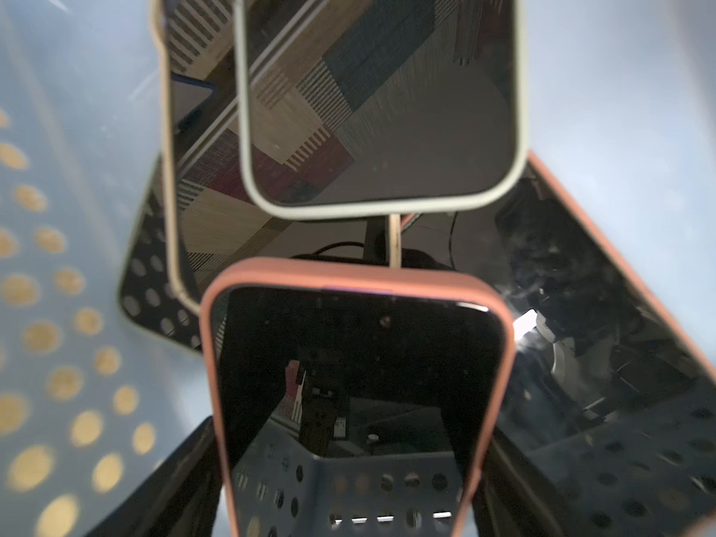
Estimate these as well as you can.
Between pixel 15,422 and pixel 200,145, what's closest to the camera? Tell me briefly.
Pixel 15,422 is closer.

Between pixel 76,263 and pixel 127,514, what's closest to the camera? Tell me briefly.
Pixel 127,514 is closer.

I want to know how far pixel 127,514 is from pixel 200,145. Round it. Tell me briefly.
About 0.10 metres, straight-line.

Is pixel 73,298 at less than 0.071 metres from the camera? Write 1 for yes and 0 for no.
0

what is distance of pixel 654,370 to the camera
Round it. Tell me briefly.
Estimated at 0.11 metres.

